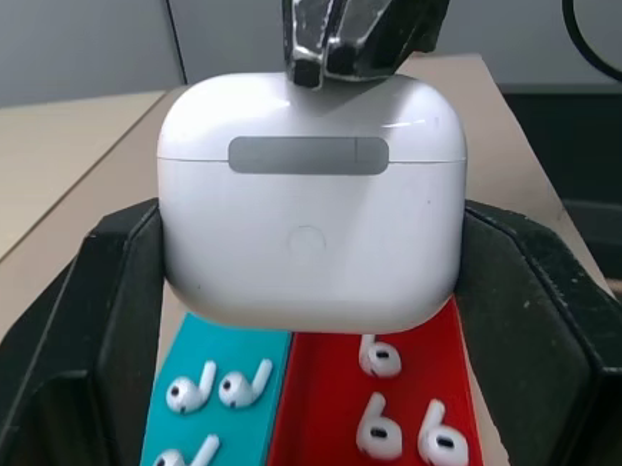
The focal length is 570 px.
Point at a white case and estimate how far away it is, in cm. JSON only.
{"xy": [311, 215], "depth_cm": 9.0}
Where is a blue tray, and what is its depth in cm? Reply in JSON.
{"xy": [239, 465], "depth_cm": 21.9}
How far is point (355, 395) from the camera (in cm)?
24.0
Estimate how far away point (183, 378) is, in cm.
25.3
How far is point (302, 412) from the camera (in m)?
0.233
